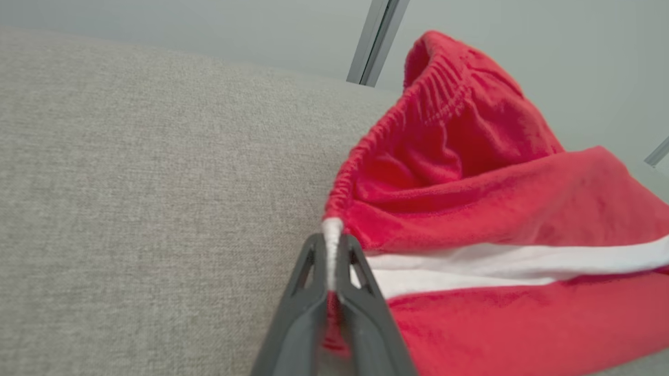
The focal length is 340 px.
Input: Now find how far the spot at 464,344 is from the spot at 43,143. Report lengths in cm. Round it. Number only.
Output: 19
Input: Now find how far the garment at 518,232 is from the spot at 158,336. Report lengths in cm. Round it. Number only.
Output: 14
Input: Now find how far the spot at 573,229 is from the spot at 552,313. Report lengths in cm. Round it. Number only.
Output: 4
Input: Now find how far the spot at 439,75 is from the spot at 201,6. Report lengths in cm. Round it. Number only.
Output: 48
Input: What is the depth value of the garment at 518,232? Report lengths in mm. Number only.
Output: 141
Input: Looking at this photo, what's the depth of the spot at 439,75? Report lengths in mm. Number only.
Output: 127
